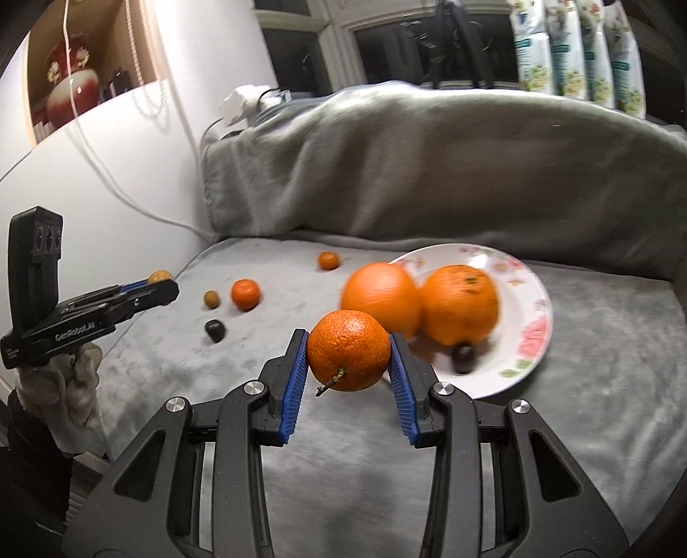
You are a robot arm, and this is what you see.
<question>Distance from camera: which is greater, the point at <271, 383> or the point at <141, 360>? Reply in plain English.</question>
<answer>The point at <141, 360>.</answer>
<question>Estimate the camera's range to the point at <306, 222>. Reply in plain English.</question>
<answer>It's about 417 mm away.</answer>
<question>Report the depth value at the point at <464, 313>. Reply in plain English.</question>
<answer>The depth is 181 mm.</answer>
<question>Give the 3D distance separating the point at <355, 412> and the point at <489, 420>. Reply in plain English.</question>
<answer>It's about 150 mm.</answer>
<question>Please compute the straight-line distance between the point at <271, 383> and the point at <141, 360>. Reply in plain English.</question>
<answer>roughly 353 mm</answer>
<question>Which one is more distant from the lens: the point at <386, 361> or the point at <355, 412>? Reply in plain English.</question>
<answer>The point at <355, 412> is more distant.</answer>
